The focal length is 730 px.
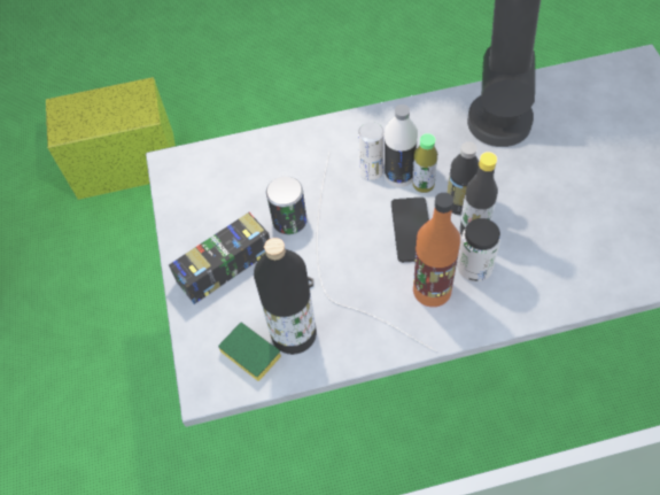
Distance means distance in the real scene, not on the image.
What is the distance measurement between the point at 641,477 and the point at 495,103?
76.5 cm

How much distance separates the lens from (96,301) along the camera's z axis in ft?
8.267

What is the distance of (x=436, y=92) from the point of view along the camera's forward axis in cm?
170.2

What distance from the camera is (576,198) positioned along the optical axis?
1522mm

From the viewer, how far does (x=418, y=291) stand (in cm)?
138.1

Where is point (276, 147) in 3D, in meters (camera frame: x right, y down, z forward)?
(-0.121, -0.224, 1.639)

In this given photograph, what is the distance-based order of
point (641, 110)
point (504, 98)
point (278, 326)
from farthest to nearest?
point (641, 110) → point (504, 98) → point (278, 326)

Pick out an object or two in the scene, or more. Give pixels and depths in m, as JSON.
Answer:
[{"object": "can", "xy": [287, 205], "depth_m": 1.420}, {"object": "bottle", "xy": [436, 255], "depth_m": 1.246}, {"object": "jar", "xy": [479, 249], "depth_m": 1.330}]

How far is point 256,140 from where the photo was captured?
65.06 inches

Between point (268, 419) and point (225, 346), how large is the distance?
3.188 feet

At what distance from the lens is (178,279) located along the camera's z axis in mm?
1407

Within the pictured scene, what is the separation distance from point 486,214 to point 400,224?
0.619 feet

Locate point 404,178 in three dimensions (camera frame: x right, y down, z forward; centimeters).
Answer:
(15.7, -14.5, 153.7)

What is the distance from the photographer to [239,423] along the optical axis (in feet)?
7.419

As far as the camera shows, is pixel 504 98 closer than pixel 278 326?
No

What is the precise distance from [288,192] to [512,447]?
47.23 inches

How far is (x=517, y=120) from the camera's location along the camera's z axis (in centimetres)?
158.8
